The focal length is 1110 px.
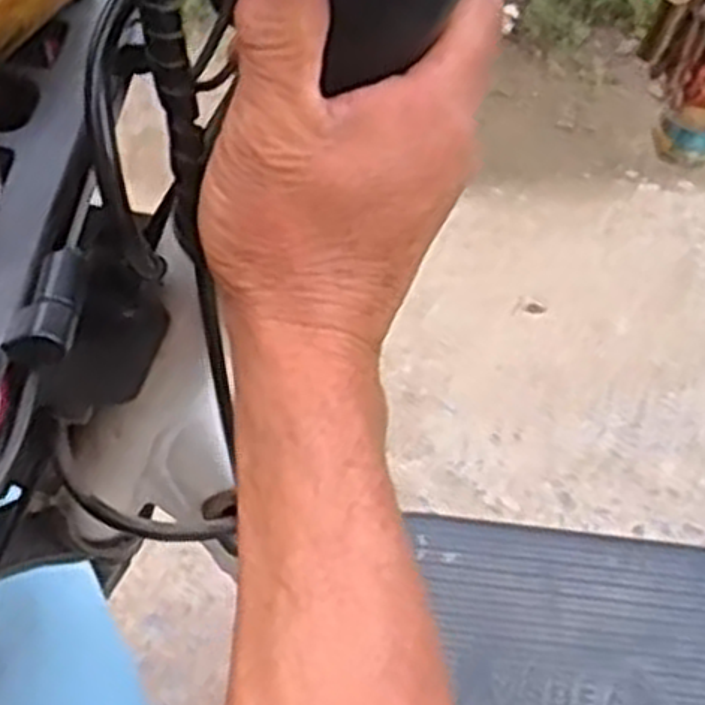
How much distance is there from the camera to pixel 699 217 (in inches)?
67.26

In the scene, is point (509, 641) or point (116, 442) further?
point (509, 641)

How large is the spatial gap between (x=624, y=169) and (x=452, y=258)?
425mm

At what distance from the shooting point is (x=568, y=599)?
730 mm

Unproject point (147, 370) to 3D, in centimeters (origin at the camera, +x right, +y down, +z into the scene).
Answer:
(-8.1, 0.7, 43.7)

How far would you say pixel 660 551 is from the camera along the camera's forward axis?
0.764 m

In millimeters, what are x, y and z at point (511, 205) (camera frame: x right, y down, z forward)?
(239, -223, 1690)

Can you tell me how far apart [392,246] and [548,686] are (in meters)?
0.445

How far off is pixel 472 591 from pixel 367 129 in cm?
47.7

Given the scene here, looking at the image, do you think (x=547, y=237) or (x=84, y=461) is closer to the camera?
(x=84, y=461)

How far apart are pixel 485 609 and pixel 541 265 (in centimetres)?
91.8

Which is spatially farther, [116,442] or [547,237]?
[547,237]

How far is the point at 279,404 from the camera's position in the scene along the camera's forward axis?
1.031 feet

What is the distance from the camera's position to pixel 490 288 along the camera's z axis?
150.4 centimetres

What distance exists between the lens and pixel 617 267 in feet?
5.227

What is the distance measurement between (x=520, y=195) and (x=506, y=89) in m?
0.423

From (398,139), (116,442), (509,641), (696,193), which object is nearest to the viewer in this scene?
(398,139)

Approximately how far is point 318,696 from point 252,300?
0.110 metres

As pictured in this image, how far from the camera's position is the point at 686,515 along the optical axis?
4.119 ft

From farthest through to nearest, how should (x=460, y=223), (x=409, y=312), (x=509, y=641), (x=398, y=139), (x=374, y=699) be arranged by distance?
(x=460, y=223), (x=409, y=312), (x=509, y=641), (x=398, y=139), (x=374, y=699)

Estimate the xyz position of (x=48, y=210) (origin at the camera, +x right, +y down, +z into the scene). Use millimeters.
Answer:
(-102, -48, 363)

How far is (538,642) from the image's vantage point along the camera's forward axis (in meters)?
0.710

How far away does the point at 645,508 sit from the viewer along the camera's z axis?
1.256m
